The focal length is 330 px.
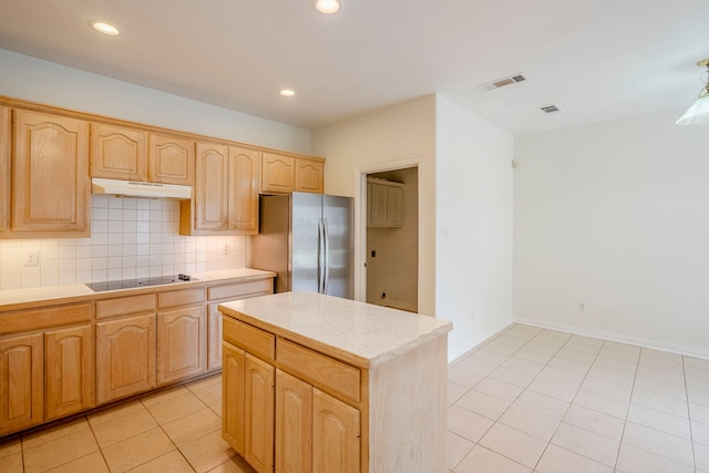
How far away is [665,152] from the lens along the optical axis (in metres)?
3.80

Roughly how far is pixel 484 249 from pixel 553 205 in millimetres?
1306

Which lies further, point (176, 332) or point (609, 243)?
point (609, 243)

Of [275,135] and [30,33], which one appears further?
[275,135]

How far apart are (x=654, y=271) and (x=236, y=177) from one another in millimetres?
4869

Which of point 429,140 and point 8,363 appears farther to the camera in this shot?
point 429,140

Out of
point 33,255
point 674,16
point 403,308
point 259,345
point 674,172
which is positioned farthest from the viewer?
point 403,308

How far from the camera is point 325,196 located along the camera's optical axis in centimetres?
367

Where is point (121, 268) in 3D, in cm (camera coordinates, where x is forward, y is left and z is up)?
(302, 212, -29)

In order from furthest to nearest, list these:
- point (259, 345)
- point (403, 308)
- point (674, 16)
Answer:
point (403, 308)
point (674, 16)
point (259, 345)

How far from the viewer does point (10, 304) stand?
2.10 meters

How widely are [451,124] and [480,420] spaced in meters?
2.75

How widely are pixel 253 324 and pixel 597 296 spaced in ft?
14.5

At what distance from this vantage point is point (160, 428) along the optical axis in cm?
232

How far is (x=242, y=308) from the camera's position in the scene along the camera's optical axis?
6.29 feet

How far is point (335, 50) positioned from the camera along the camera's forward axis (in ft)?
8.18

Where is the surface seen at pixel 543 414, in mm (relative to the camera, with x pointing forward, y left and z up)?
(2512, -1430, -1350)

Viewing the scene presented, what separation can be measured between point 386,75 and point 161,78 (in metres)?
2.01

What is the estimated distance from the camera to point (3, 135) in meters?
2.23

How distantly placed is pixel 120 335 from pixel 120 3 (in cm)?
225

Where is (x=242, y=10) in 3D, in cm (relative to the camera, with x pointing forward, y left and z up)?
(204, 69, 139)

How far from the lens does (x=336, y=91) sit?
325 cm

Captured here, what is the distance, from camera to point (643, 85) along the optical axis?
3105mm
